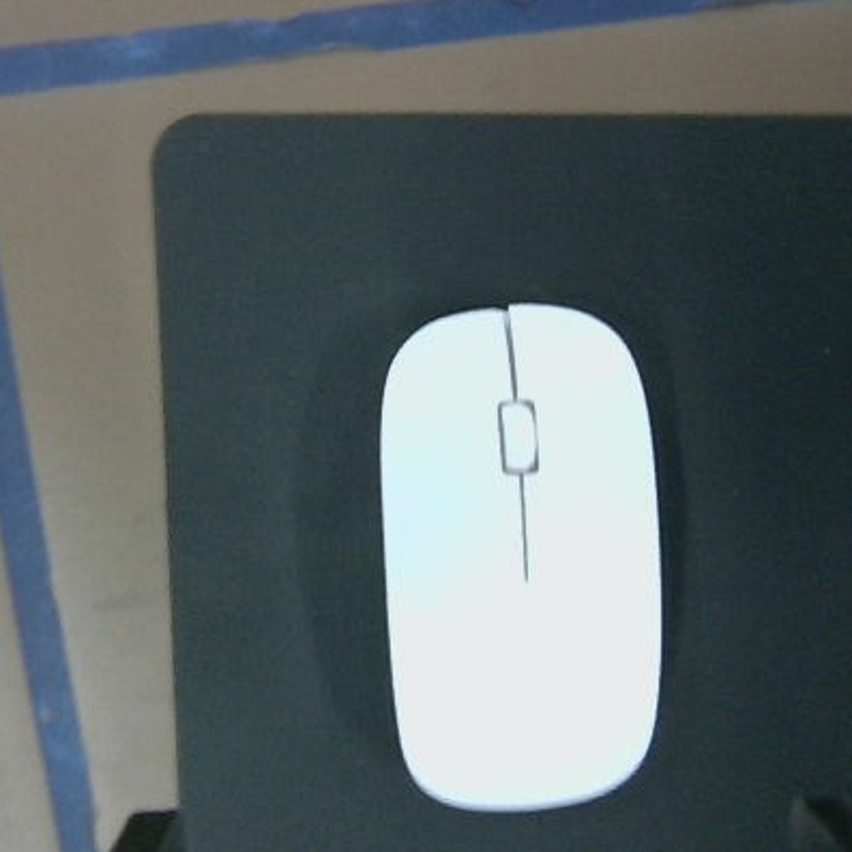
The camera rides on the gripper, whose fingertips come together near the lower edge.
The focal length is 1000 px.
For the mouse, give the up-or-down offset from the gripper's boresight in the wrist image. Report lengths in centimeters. Up by 3.7cm.
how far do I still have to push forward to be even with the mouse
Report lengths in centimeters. 6.1cm.
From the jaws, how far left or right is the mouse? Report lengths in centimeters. Right by 1.2cm.
